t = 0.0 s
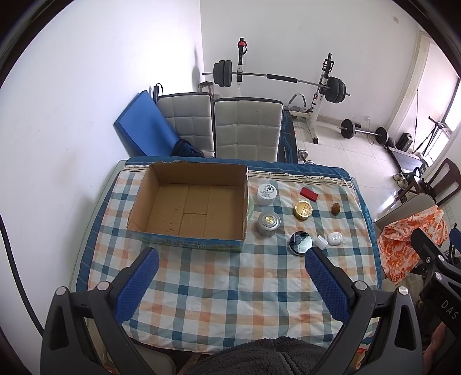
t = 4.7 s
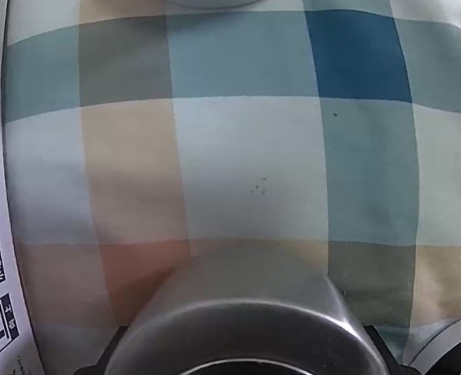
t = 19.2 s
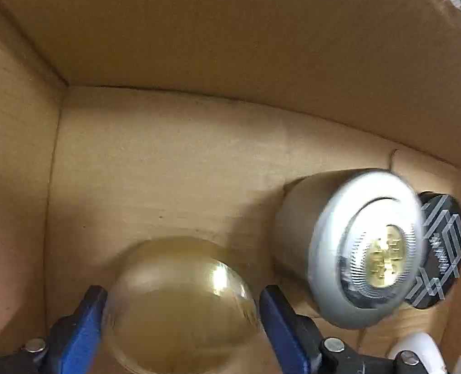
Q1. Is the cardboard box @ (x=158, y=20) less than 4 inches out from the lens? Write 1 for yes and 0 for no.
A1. 1

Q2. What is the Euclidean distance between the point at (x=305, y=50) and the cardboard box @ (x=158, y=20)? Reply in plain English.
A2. 2 inches or so.

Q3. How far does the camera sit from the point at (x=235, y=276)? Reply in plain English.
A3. I'd say 4 inches.

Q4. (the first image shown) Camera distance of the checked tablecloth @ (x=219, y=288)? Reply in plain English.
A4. Its depth is about 18 inches.

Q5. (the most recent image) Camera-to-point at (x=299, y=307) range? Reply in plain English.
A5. It's roughly 6 inches from the lens.

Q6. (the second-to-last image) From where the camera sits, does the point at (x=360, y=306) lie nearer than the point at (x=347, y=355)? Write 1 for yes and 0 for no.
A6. 0

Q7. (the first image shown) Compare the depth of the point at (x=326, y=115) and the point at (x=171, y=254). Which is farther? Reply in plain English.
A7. The point at (x=326, y=115), by depth.

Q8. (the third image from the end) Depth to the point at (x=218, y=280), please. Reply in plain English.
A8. The camera is 18 inches from the point at (x=218, y=280).

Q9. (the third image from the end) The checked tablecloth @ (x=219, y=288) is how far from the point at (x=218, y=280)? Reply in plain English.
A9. About 1 inch apart.

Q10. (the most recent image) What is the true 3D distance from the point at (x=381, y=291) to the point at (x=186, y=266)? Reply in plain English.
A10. About 3 inches.

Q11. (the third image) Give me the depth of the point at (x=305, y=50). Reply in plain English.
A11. Somewhere near 4 inches.

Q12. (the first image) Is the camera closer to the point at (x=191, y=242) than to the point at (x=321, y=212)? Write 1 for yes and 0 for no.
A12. 1

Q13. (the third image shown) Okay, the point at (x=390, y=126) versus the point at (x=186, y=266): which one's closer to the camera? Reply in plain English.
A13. I'd say the point at (x=186, y=266).

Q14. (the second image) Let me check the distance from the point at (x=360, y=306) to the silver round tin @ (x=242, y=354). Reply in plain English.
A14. My estimate is 4 inches.

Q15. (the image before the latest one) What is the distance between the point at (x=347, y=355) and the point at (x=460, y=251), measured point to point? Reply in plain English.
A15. Approximately 4 inches.

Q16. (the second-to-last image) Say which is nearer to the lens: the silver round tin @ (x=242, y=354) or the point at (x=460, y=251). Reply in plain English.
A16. The silver round tin @ (x=242, y=354), I think.

